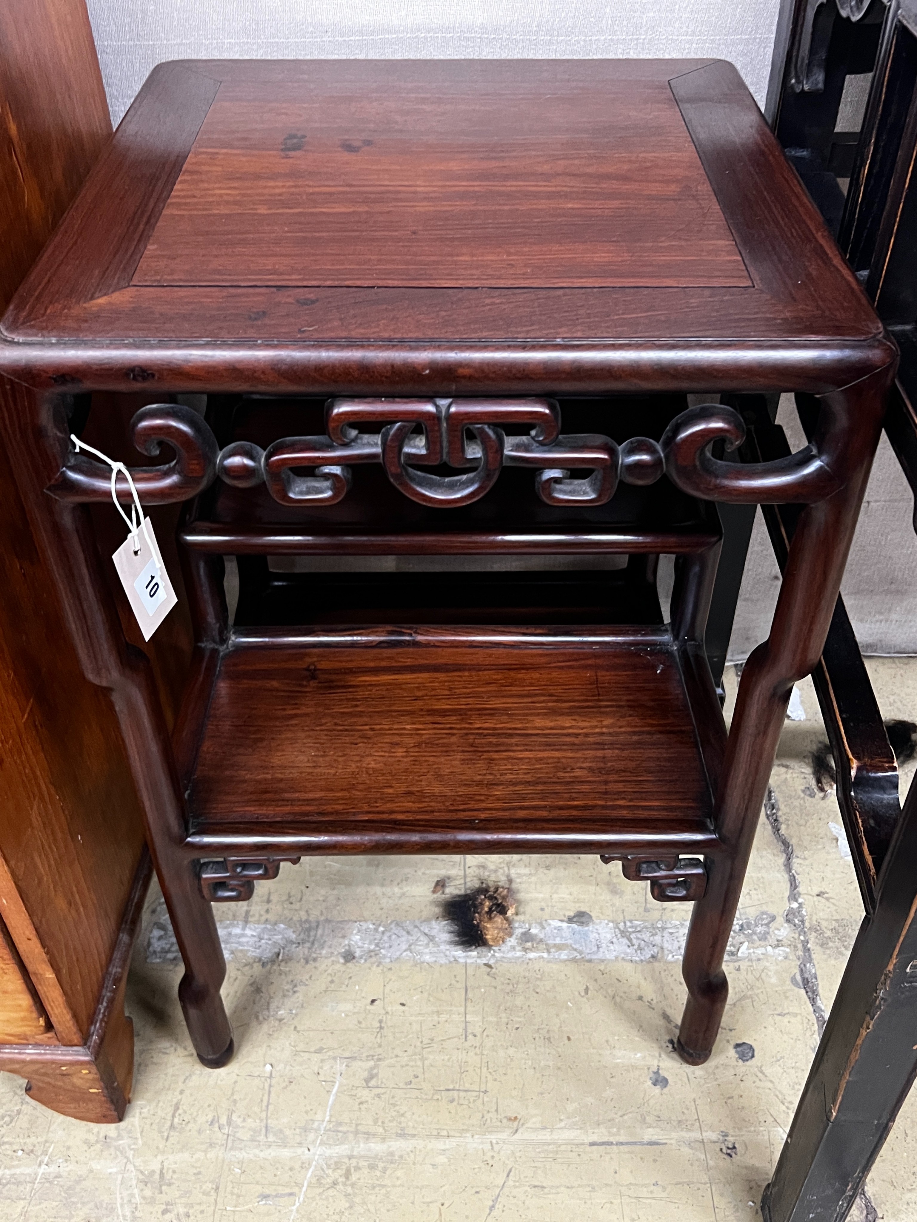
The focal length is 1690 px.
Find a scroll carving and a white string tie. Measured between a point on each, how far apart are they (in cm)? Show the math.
Scroll carving: pixel (451, 447), depth: about 79.2 cm
White string tie: pixel (135, 507), depth: about 82.9 cm
Gap in the image plane: about 15.8 cm
Depth gap = 82.9 - 79.2 = 3.7 cm
Total distance = sqrt(gap in the image plane^2 + depth gap^2) = sqrt(15.8^2 + 3.7^2) = 16.2 cm
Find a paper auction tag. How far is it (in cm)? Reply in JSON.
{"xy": [144, 578], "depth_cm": 86.1}
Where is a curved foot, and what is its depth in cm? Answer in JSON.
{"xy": [701, 1014], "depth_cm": 108.8}
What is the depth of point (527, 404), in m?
0.774
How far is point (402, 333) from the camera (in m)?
0.772
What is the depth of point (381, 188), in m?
0.891
